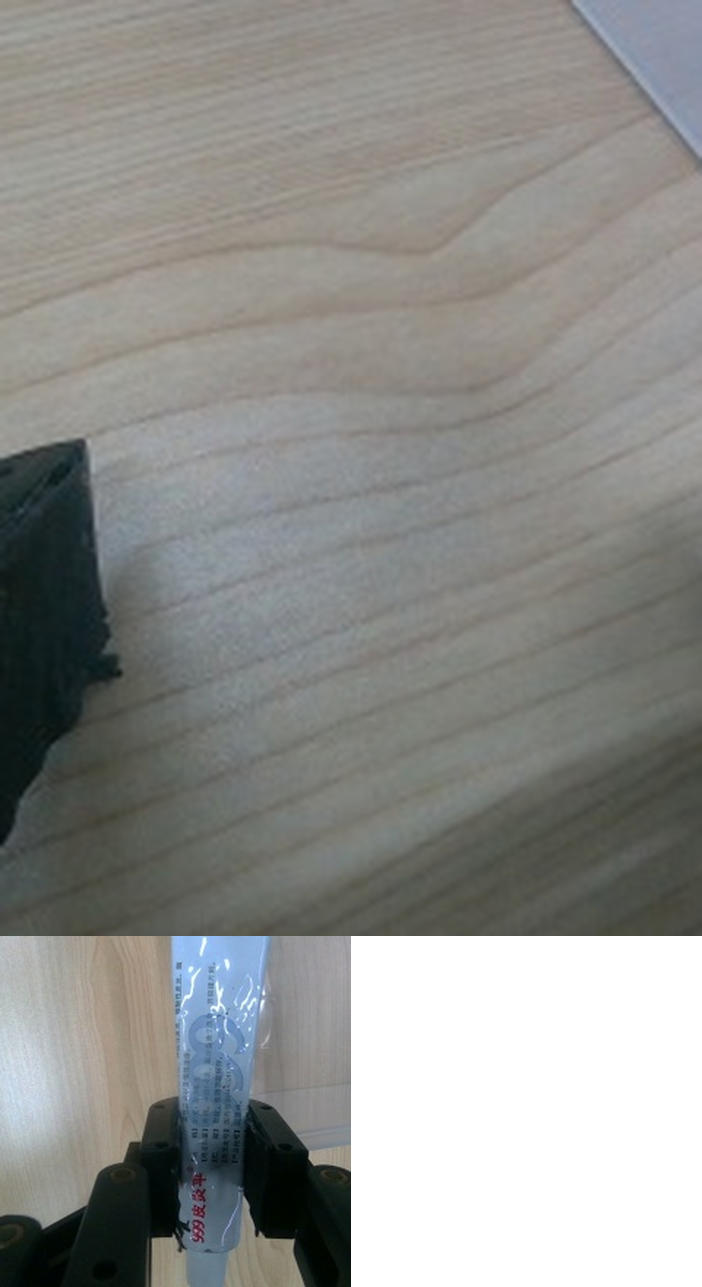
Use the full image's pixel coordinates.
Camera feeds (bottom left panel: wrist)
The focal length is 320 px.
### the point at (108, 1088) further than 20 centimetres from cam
yes

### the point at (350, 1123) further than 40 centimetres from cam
no

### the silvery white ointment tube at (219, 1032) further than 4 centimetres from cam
yes

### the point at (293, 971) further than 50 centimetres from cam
no

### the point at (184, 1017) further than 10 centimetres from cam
no

